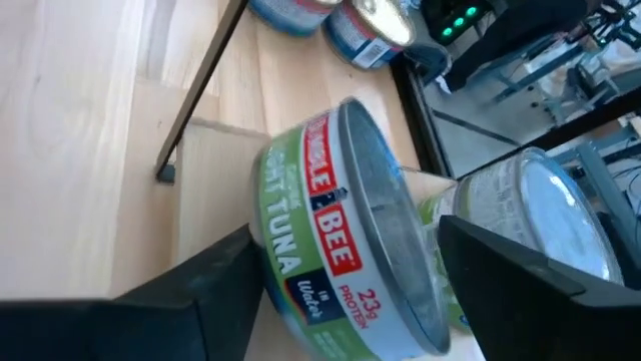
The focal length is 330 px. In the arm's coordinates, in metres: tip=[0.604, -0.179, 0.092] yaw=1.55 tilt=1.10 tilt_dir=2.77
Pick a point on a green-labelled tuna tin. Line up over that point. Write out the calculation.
Green-labelled tuna tin: at (341, 241)
Going straight down, the gripper lands at: (250, 295)
Error right in the image ≈ -0.021 m (measured in the arm's xy plane; from this camera angle, the point appears right of the landing spot)
Error up in the image ≈ -0.015 m (measured in the arm's xy plane; from this camera angle, the point appears above the landing spot)
Image right, in the arm's axes = (cos(yaw), sin(yaw)) = (cos(1.55), sin(1.55)) = (0.021, 1.000)
Image up, in the arm's axes = (-sin(yaw), cos(yaw)) = (-1.000, 0.021)
Move = error right × image right + error up × image up = -0.021 × (0.021, 1.000) + (-0.015) × (-1.000, 0.021) = (0.015, -0.021) m
Goal = tip + move = (0.604, -0.179) + (0.015, -0.021) = (0.619, -0.200) m
Length of the move = √(0.015² + (-0.021)²) = 0.026 m
Lined up before moving (within 0.02 m)? 0.026 ≥ 0.02, so no
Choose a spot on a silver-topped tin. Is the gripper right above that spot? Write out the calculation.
Silver-topped tin: at (546, 205)
Going straight down, the gripper lands at: (250, 295)
Error right in the image ≈ 0.092 m
Error up in the image ≈ 0.030 m
Image right, in the arm's axes = (cos(yaw), sin(yaw)) = (cos(1.55), sin(1.55)) = (0.021, 1.000)
Image up, in the arm's axes = (-sin(yaw), cos(yaw)) = (-1.000, 0.021)
Move = error right × image right + error up × image up = 0.092 × (0.021, 1.000) + 0.030 × (-1.000, 0.021) = (-0.028, 0.093) m
Goal = tip + move = (0.604, -0.179) + (-0.028, 0.093) = (0.576, -0.086) m
Length of the move = √((-0.028)² + 0.093²) = 0.097 m
Lined up (within 0.02 m)? 0.097 ≥ 0.02, so no
